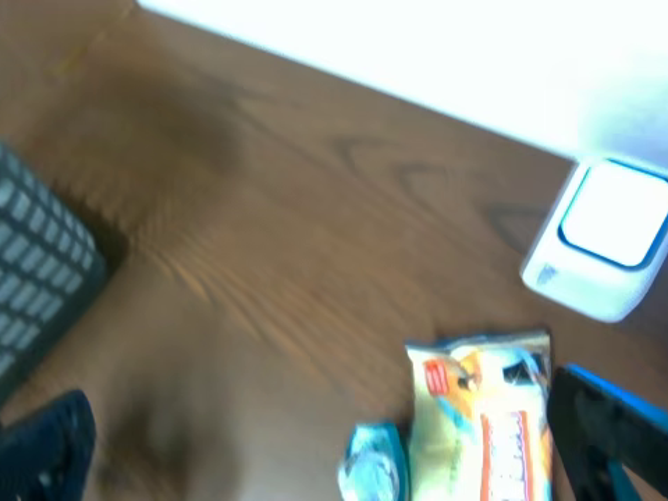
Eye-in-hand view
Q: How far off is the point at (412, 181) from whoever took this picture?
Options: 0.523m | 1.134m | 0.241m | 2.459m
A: 0.523m
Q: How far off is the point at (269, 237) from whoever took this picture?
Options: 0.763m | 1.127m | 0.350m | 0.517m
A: 0.517m
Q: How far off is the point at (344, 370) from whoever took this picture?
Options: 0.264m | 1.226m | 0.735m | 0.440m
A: 0.440m
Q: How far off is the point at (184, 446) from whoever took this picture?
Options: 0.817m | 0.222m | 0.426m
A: 0.426m
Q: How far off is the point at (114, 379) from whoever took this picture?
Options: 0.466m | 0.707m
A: 0.466m
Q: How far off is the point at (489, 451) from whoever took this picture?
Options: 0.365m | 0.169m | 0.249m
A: 0.365m
